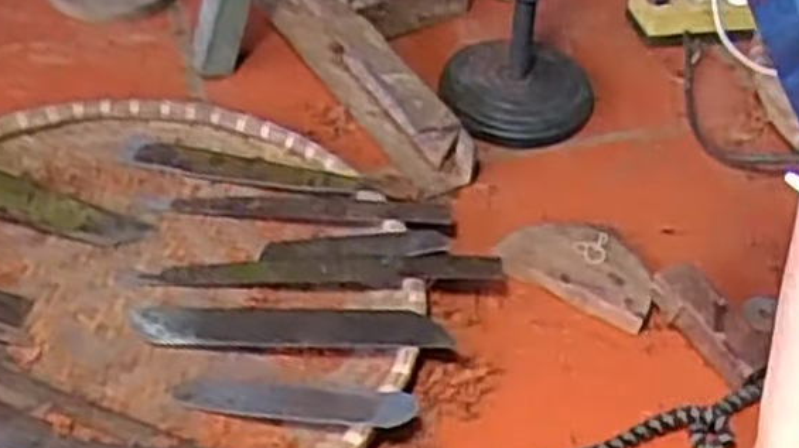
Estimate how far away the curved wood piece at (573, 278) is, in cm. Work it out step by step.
Opposite edges: (499, 242), (650, 312)
Physical size ≈ 10.1 cm
Apparent size = sqrt((650 - 499)^2 + (312 - 242)^2) = 166 px
Focal length ≈ 1070 px
Depth = focal length * physical size / apparent size = 1070 * 10.1 / 166 = 65.1 cm
